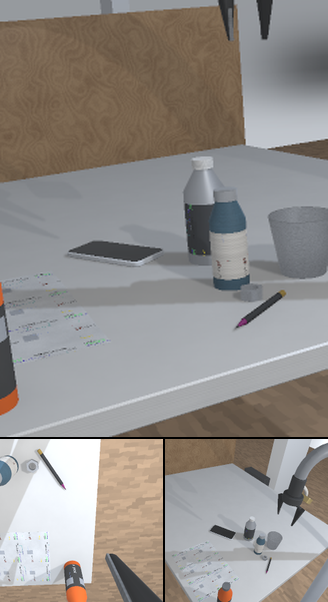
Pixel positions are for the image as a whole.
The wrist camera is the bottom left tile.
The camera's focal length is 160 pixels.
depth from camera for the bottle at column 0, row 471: The estimated depth of the bottle at column 0, row 471 from the camera is 24.5 cm.
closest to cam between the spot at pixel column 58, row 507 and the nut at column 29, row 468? For the spot at pixel column 58, row 507 versus the nut at column 29, row 468, closer to the camera is the nut at column 29, row 468.
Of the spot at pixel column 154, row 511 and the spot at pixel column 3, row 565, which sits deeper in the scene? Of the spot at pixel column 154, row 511 and the spot at pixel column 3, row 565, the one sitting further away is the spot at pixel column 154, row 511.
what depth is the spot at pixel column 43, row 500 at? The z-distance from the camera to the spot at pixel column 43, row 500 is 39.7 cm.
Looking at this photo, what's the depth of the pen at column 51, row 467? By my estimate, the pen at column 51, row 467 is 35.3 cm from the camera.
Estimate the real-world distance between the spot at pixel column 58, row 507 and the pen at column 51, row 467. The vector from the spot at pixel column 58, row 507 to the pen at column 51, row 467 has a length of 10.6 cm.
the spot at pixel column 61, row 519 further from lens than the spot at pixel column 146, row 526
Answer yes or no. No
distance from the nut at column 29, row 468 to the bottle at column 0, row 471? The distance separating the nut at column 29, row 468 and the bottle at column 0, row 471 is roughly 10.4 cm.
